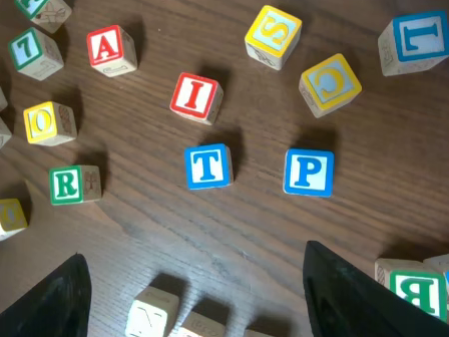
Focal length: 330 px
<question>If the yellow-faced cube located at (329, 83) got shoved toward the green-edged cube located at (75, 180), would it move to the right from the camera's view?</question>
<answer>no</answer>
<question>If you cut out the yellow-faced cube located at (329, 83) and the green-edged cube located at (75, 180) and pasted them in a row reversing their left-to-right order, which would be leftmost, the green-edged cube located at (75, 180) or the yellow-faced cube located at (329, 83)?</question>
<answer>the yellow-faced cube</answer>
